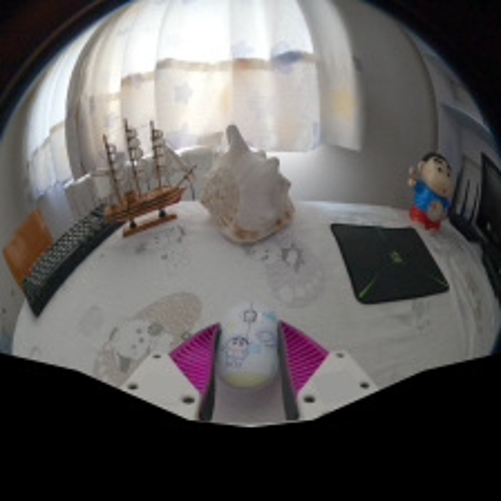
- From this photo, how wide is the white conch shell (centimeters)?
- 16.8 centimeters
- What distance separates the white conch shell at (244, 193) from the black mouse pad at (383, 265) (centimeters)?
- 26.6 centimeters
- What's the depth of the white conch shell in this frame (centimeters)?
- 30.7 centimeters
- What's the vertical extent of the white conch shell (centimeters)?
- 15.7 centimeters
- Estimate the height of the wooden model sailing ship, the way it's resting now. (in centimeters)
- 18.9 centimeters
